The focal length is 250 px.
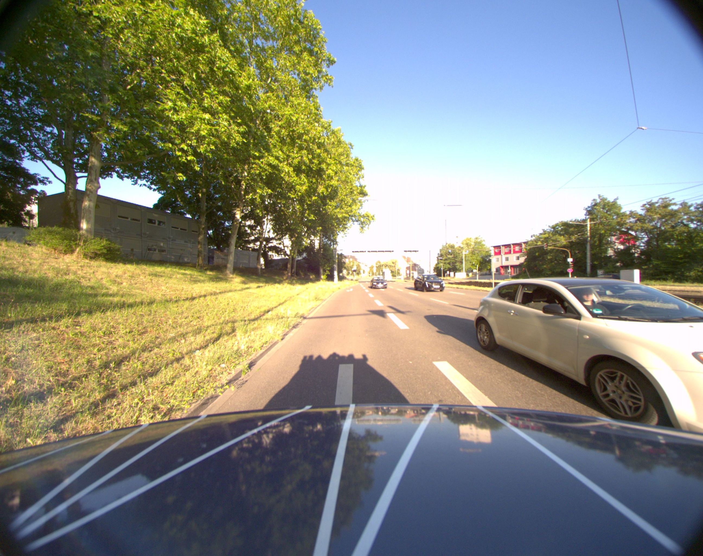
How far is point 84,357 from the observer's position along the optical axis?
169 inches

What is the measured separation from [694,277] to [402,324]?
43.9m

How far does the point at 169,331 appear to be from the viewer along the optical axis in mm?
6234

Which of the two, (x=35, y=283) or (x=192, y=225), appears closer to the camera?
(x=35, y=283)

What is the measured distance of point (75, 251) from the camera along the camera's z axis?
1021cm

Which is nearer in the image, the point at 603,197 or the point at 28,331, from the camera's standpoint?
the point at 28,331

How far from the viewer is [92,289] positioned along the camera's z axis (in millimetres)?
7834

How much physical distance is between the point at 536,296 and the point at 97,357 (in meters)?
7.51

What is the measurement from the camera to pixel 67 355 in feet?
13.8

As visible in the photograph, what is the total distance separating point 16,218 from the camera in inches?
743

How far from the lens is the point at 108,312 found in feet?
21.0

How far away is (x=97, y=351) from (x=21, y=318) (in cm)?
202

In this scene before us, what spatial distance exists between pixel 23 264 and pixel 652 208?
59394 millimetres

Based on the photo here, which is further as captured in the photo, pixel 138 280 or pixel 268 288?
pixel 268 288

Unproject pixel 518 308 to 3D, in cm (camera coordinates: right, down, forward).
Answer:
(322, 53, 478)

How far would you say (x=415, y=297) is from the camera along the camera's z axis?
1834 cm

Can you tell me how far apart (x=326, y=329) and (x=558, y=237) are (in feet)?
193

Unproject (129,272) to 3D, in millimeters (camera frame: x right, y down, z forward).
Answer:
(-10281, -391, 11362)

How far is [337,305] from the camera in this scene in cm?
1455

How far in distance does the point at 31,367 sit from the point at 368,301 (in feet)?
45.8

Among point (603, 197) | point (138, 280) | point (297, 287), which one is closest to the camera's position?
point (138, 280)

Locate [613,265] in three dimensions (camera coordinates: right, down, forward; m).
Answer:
(42.04, -2.47, 39.86)

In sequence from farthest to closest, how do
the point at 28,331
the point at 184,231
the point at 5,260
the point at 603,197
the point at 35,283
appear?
1. the point at 603,197
2. the point at 184,231
3. the point at 5,260
4. the point at 35,283
5. the point at 28,331
